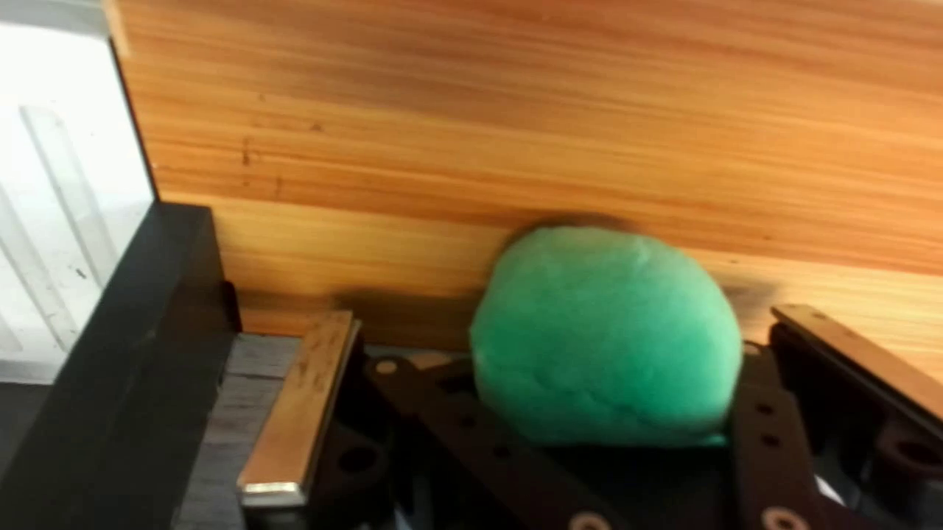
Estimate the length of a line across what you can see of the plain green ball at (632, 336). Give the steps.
Actual span ~ 5.1 cm
Endpoints: (471, 334), (740, 338)
Span in the image = sqrt((740 - 471)**2 + (338 - 334)**2) = 269 px
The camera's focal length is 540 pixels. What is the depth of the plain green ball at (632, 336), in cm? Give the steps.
Depth = focal length * actual span / span in the image = 540 * 5.1 / 269 = 10.2 cm
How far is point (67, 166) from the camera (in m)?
0.107
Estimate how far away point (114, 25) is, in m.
0.092
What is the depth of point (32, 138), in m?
0.103
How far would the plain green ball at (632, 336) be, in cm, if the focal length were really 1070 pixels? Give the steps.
Depth = focal length * actual span / span in the image = 1070 * 5.1 / 269 = 20.3 cm
